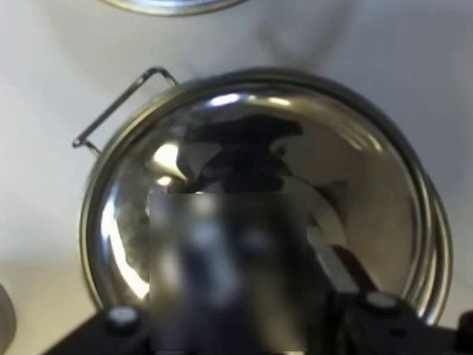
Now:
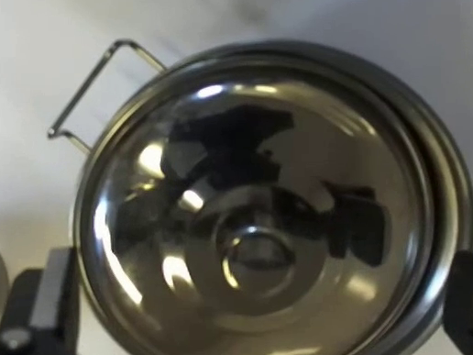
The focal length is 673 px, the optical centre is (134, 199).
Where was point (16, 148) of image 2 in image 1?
[29, 201]
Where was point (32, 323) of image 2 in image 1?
on the gripper
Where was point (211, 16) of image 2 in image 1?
hidden
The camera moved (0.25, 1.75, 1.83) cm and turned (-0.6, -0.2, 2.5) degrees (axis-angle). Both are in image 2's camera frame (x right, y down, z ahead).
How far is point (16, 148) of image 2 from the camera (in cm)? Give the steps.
Match in image 1: (29, 201)
Lens distortion: small
Without the rotation = (29, 201) rotated by (0.6, 0.2, -2.5) degrees = (31, 198)
Shift in y = 198 - 148 = 50 px
Pixels from centre = 198 - 199 = -1 px
Depth = (focal length * move down - pixels from centre * move ahead) / shift = (673 * 1.75 - (-1) * 1.83) / 50 = (1177.75 - (-1.83)) / 50 = 1179.58 / 50 = 23.6 cm
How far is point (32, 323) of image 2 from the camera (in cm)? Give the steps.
Match in image 1: it moves with the camera, so can't triangulate
Depth by eye ≈ 12.3 cm
